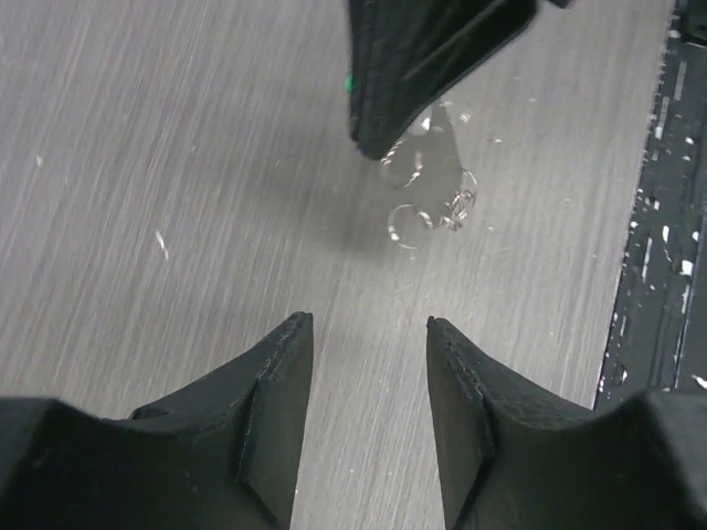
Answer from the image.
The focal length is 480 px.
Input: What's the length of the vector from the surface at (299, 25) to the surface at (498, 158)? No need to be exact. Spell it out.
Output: Twenty-one centimetres
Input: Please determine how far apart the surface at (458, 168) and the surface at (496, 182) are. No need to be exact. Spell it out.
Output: Three centimetres
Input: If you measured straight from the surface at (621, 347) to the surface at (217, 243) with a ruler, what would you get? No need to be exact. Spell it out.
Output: Thirty-four centimetres
